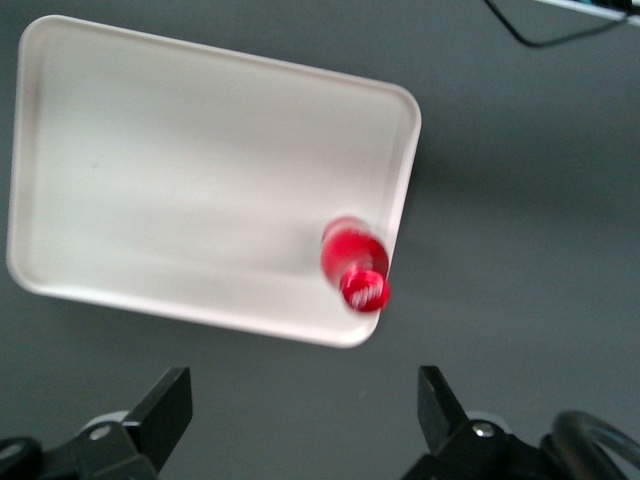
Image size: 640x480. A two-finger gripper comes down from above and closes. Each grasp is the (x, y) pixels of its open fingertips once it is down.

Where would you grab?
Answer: [[311, 281], [410, 262]]

